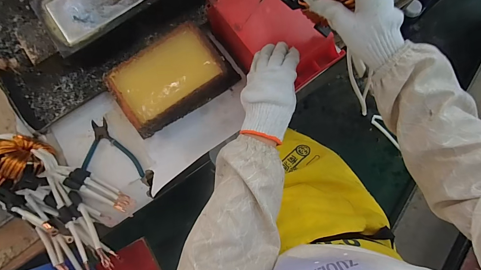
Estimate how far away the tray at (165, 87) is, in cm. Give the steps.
Edges: (122, 110), (217, 48)
True span ≈ 22.4 cm
Span in pixels = √((217 − 122)² + (110 − 48)²) = 113 px
Focal length ≈ 280 px
Depth = focal length × true span / span in pixels = 280 × 22.4 / 113 = 55.5 cm
